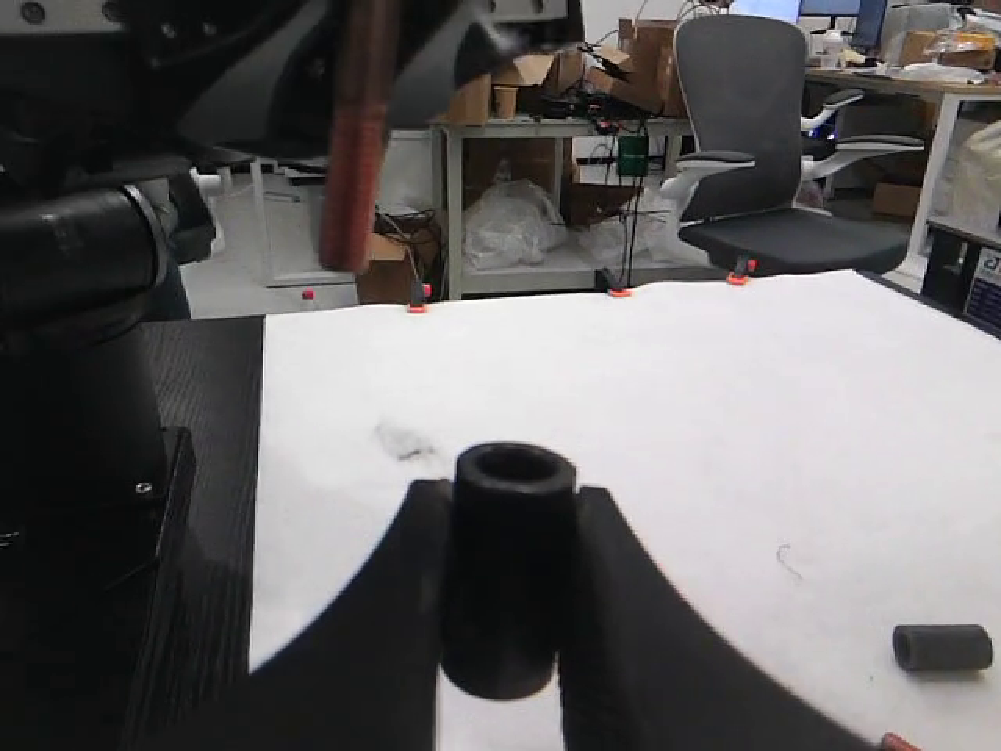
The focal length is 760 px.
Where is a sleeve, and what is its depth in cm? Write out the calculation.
Location: (509, 571)
Edges: (496, 700), (523, 443)
Size in pixels = √((523 − 496)² + (700 − 443)²) = 258 px
True size ≈ 3.8 cm
Depth = focal length × true size ÷ size in pixels = 760 × 3.8 ÷ 258 = 11.2 cm
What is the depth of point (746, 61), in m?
2.124
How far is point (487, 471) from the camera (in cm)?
11.6
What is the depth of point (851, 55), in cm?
368.9
